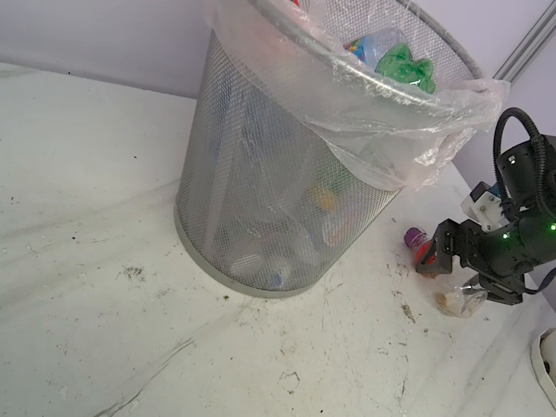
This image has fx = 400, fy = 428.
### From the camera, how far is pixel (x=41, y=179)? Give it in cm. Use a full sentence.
From the viewpoint of this photo, pixel (x=41, y=179) is 46.0 centimetres away.

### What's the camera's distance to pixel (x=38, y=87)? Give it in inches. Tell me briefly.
Looking through the camera, pixel (x=38, y=87) is about 21.5 inches away.

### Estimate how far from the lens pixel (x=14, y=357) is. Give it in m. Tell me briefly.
The depth of pixel (x=14, y=357) is 0.341 metres.

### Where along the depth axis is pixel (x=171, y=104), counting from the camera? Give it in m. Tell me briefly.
The distance from the camera to pixel (x=171, y=104) is 0.633 metres.

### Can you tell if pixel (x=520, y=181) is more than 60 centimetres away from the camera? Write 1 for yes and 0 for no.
0

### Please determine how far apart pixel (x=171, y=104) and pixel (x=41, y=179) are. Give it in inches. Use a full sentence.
The segment joining pixel (x=171, y=104) and pixel (x=41, y=179) has a length of 9.1 inches.

